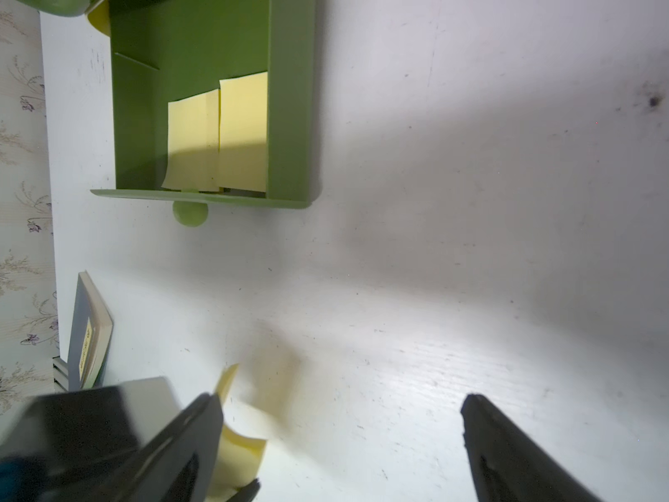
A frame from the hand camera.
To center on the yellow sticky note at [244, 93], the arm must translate left.
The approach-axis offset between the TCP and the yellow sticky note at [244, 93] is 17.8 cm.
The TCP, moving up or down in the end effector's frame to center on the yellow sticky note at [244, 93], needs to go 9.2 cm up.
